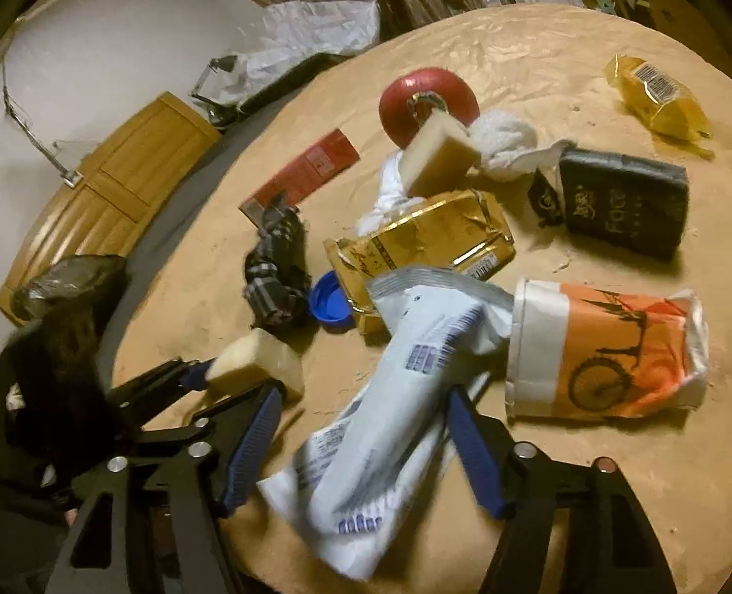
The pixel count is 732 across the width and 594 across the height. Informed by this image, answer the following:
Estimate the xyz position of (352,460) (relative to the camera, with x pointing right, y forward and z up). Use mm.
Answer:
(-5, 102, -61)

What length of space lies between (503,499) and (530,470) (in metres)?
0.01

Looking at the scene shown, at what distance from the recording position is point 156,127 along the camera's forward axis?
1133mm

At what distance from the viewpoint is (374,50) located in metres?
0.89

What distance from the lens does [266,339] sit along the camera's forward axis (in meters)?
0.17

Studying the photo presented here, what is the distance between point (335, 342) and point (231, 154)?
36.53 inches

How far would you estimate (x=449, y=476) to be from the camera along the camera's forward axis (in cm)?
11.4

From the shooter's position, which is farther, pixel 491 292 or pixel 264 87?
pixel 264 87

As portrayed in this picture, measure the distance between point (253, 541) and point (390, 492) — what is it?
0.11 m

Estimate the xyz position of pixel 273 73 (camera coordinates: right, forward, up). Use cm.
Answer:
(-53.3, 134.5, 131.6)

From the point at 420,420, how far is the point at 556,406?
0.06m

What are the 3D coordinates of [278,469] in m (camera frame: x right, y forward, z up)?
(-0.053, 0.155, -0.103)

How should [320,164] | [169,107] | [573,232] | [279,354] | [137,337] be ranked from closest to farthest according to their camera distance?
[573,232], [279,354], [320,164], [137,337], [169,107]

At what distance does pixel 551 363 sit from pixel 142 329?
566 mm

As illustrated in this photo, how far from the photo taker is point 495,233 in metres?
0.15

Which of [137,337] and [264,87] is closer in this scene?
[137,337]

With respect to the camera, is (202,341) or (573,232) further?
(202,341)

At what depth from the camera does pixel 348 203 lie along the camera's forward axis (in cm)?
27.3

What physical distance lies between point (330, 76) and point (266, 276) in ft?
3.57

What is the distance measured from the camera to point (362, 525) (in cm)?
9.0

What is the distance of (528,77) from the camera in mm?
267

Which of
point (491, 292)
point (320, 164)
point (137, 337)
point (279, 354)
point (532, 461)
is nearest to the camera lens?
point (532, 461)

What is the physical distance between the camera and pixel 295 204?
0.971ft
